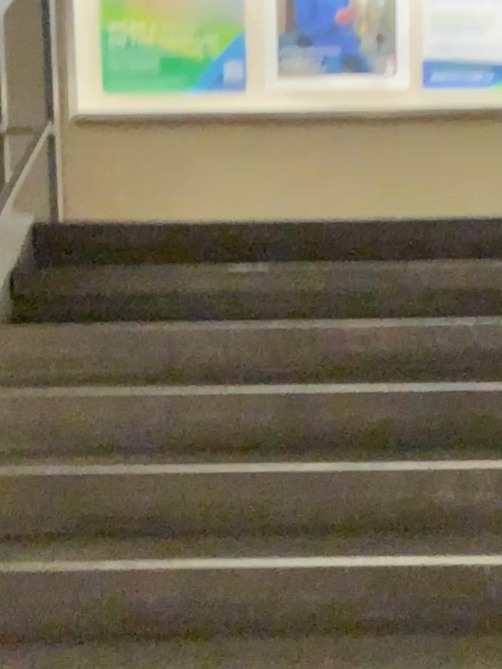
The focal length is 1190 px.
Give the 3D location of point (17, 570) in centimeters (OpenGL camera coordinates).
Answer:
(-49, -50, -255)

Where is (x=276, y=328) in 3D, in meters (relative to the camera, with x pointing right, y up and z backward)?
(0.07, 0.02, -3.53)

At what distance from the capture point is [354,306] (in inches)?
141

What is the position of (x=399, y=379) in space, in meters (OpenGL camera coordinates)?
(0.41, -0.12, -3.26)

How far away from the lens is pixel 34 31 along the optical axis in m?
3.96

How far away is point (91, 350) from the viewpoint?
137 inches

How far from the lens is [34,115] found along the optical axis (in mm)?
3868

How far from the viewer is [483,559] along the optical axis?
244 cm

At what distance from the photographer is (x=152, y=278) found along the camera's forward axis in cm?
373

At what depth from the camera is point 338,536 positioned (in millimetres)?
2729

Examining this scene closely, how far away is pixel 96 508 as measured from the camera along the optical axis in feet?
8.96

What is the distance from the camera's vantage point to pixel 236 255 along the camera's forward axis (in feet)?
12.3
